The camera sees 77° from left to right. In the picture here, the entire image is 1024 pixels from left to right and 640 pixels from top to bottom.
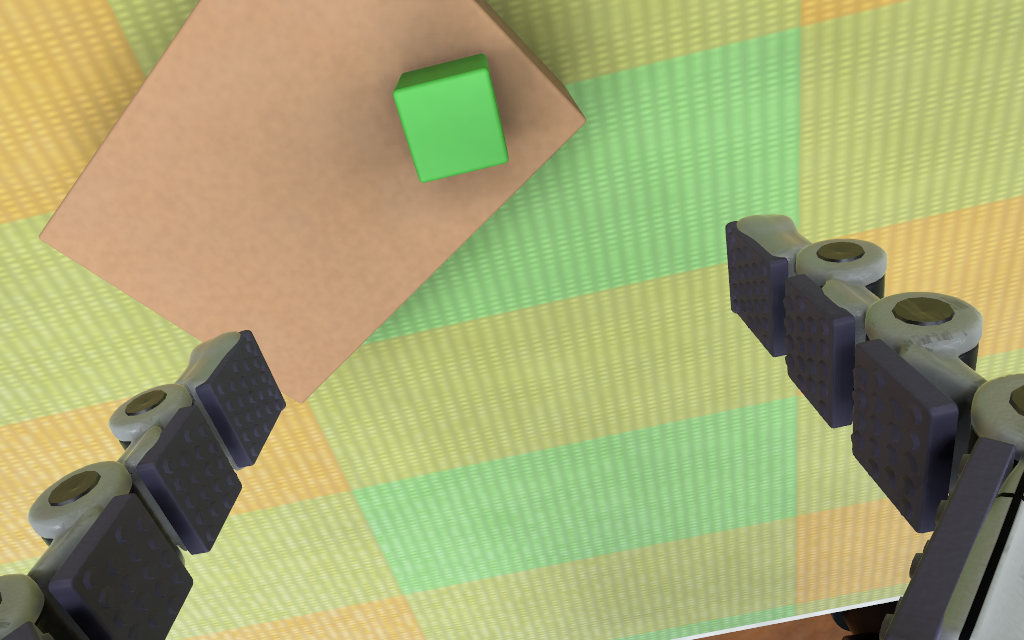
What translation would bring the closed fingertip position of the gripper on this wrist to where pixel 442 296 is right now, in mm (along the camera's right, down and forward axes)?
(-41, -16, 271)

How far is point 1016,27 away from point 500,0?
11.26 inches

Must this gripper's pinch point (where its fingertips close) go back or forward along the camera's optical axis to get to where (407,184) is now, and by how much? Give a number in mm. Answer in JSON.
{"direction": "forward", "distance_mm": 153}

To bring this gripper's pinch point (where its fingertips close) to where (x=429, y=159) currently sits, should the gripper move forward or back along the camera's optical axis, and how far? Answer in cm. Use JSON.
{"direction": "forward", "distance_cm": 10.9}

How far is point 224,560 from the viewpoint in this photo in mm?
535

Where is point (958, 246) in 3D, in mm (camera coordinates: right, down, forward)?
(295, -49, 425)

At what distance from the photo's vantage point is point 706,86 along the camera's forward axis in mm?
362

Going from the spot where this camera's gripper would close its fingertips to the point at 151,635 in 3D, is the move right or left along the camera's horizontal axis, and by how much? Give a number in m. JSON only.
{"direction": "left", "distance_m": 0.052}

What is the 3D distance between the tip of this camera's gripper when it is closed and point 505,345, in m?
0.294

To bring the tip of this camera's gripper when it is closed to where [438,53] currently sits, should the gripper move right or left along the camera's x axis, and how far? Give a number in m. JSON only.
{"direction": "left", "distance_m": 0.027}

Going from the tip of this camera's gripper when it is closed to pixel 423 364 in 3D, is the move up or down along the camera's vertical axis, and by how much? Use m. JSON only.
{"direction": "down", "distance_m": 0.030}

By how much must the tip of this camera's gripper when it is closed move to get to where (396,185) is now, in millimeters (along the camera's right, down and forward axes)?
(-50, -64, 153)

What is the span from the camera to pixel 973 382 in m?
0.084

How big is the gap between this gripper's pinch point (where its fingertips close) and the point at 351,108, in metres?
0.176

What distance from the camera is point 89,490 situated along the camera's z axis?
104 millimetres

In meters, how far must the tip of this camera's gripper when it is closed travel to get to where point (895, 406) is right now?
0.085

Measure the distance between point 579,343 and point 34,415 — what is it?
0.383 meters

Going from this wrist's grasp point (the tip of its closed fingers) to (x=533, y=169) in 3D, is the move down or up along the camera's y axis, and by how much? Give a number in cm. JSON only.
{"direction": "up", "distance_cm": 7.2}

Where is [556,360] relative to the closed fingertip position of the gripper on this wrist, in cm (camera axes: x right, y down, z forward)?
(3.6, 2.8, 30.2)

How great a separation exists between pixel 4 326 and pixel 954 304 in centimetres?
50.3
